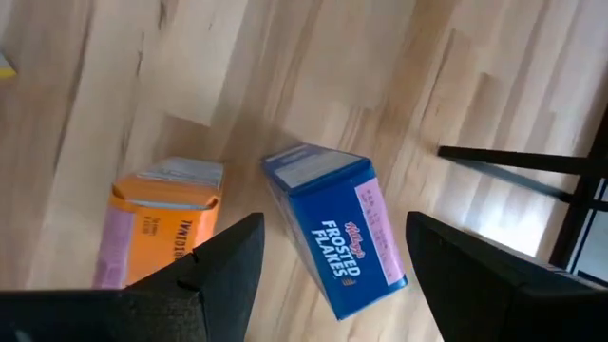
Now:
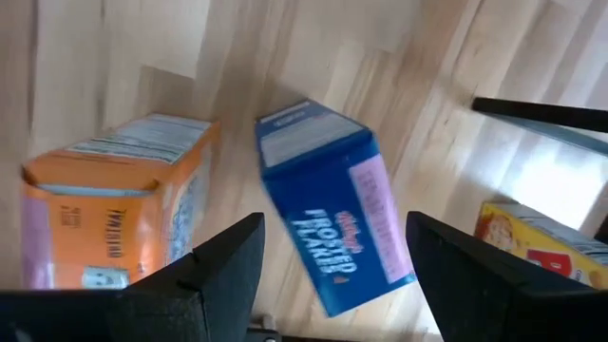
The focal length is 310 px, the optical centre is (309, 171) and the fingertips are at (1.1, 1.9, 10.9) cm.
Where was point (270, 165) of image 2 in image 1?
[292, 187]
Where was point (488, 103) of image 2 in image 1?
[451, 149]
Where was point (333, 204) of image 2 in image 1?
[341, 216]
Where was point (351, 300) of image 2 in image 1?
[357, 302]
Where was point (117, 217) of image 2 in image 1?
[186, 226]
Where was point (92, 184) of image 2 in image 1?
[168, 200]
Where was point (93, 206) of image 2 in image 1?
[170, 217]
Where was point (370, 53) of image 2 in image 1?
[356, 109]
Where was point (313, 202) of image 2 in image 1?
[326, 215]
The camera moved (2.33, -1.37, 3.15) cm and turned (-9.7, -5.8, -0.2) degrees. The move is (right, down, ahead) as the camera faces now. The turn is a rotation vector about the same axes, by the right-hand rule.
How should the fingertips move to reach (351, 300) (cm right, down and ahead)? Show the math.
Match in image 1: (357, 302)
Lens distortion: small
With the camera's turn undone = (357, 302) rotated by (9.7, 5.8, 0.2) degrees = (386, 246)
Parallax in y = 246 - 300 = -54 px
Pixels from centre = 246 - 171 = 75 px
Depth = (focal length * move down - pixels from centre * move ahead) / parallax = (310 * (-1.37) - 75 * 3.15) / (-54) = (-424.7 - 236.25) / (-54) = -660.95 / (-54) = 12.2 cm
Right of the camera = (x - centre x) * depth / focal length = (351 - 309) * 12.2 / 310 = 1.7 cm
Down from the camera = (y - centre y) * depth / focal length = (300 - 171) * 12.2 / 310 = 5.1 cm
Offset = (right, down, depth) - fingertips = (1.7, 5.1, 12.2) - (1.1, 1.9, 10.9) = (0.6, 3.2, 1.3) cm
Between the fingers? no
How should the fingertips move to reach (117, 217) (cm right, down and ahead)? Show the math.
Match in image 1: (186, 226)
Lens distortion: small
With the camera's turn undone = (186, 226) rotated by (9.7, 5.8, 0.2) degrees = (223, 172)
Parallax in x = 223 - 117 = 106 px
Pixels from centre = 223 - 309 = -86 px
Depth = (focal length * move right - pixels from centre * move ahead) / parallax = (310 * 2.33 - (-86) * 3.15) / 106 = (722.3 - (-270.9)) / 106 = 993.2 / 106 = 9.4 cm
Right of the camera = (x - centre x) * depth / focal length = (117 - 309) * 9.4 / 310 = -5.8 cm
Down from the camera = (y - centre y) * depth / focal length = (217 - 171) * 9.4 / 310 = 1.4 cm
Offset = (right, down, depth) - fingertips = (-5.8, 1.4, 9.4) - (1.1, 1.9, 10.9) = (-6.9, -0.5, -1.5) cm
Between the fingers? no
